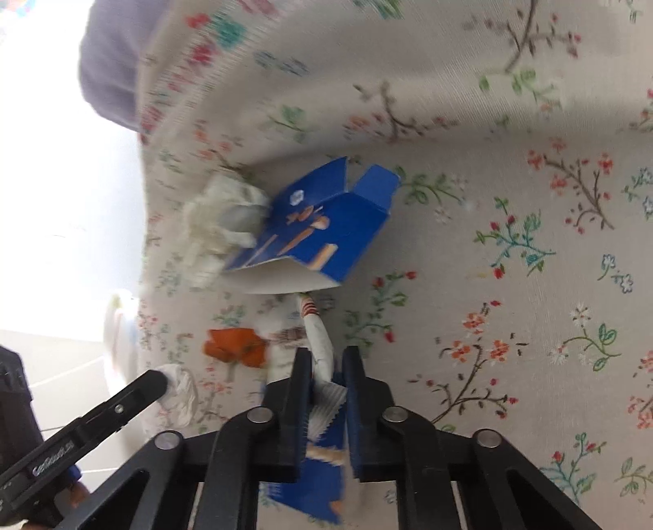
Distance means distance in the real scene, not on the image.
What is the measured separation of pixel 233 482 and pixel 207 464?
1.4cm

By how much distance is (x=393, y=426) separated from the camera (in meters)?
0.063

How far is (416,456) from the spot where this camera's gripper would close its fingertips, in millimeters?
80

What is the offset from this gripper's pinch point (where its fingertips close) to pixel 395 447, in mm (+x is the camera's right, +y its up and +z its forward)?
(15, -9, -70)

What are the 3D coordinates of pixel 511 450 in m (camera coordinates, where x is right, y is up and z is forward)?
(0.046, -0.046, 0.048)

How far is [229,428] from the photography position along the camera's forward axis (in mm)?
60

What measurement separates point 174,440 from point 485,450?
0.080m

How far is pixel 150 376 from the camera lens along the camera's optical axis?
0.174 metres

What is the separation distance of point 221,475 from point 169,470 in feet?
0.045

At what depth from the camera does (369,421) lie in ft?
0.219

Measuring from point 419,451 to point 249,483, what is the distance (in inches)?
1.57

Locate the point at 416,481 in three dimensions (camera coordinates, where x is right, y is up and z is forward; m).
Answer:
(0.018, -0.044, 0.044)

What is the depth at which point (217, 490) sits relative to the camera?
0.131 feet

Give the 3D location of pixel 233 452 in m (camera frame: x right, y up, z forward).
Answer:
(-0.023, -0.043, 0.052)

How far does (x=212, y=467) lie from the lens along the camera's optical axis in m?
0.046

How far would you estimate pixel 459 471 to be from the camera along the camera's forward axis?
0.167 ft

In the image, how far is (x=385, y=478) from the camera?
2.14 inches

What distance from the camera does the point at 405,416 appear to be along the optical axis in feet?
0.221
